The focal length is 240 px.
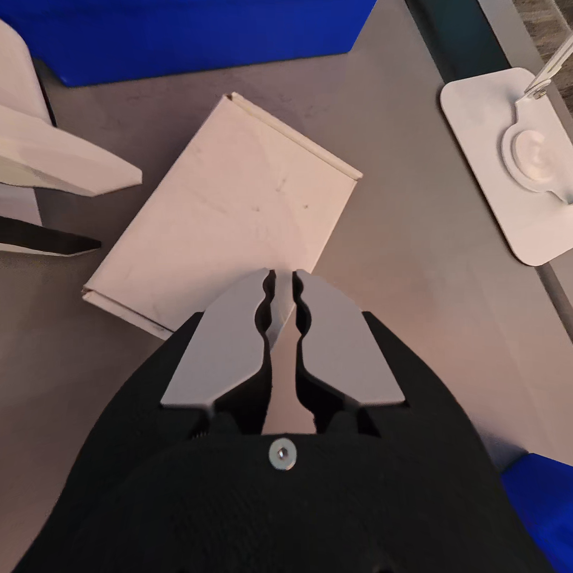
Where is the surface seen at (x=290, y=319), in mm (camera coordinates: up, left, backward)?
(-27, -4, -200)

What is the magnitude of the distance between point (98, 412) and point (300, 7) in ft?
1.100

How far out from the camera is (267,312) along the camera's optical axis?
0.340 feet

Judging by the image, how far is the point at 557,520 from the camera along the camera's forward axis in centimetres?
16.6

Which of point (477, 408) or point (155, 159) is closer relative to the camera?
point (155, 159)

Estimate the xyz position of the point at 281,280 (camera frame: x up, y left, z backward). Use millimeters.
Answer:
(3, 3, -146)

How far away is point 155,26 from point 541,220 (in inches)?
15.85

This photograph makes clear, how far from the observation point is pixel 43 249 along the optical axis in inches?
5.80

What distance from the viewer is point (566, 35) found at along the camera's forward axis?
63.46 inches

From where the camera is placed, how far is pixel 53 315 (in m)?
0.166

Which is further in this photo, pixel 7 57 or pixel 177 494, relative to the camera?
pixel 7 57

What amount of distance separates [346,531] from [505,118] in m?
0.419

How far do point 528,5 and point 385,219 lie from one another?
8.807ft

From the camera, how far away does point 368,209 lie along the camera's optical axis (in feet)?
0.757

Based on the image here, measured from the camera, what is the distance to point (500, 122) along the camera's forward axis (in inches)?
10.98

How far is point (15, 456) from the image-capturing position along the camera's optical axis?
151 mm

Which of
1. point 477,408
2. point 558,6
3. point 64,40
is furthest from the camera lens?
point 558,6

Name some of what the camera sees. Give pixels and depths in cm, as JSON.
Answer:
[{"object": "grey table", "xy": [387, 279], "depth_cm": 22.4}, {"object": "blue bin", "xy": [186, 37], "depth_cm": 17.6}, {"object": "white mailer box", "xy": [232, 211], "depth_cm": 14.6}]
